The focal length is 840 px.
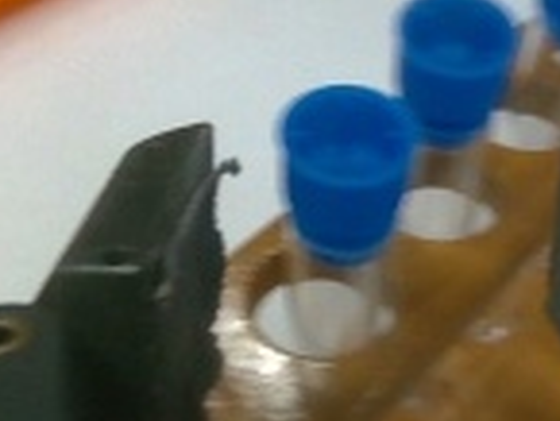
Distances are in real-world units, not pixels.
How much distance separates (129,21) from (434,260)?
244mm

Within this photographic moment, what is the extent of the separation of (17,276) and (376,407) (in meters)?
0.159

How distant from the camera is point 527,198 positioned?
144 millimetres

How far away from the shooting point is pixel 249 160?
28.2cm

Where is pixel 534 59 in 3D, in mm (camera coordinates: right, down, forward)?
(45, -27, 147)

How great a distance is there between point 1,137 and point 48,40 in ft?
0.198

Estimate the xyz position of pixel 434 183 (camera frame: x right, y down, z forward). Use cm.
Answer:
(2.4, -0.4, 12.8)

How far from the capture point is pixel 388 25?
336 millimetres

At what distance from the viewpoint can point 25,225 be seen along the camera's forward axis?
0.265 metres

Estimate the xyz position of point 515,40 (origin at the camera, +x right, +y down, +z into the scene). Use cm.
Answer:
(3.0, -2.2, 10.5)

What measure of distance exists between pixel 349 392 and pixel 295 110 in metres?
0.051

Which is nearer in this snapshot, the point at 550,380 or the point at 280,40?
the point at 550,380

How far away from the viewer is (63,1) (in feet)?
1.180

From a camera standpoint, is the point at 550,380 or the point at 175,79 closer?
the point at 550,380

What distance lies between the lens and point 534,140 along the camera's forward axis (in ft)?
0.500

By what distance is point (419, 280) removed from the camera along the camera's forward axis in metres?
0.132

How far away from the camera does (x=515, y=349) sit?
0.677 feet

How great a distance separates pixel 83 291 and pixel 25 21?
12.08 inches

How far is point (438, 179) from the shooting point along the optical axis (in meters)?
0.127
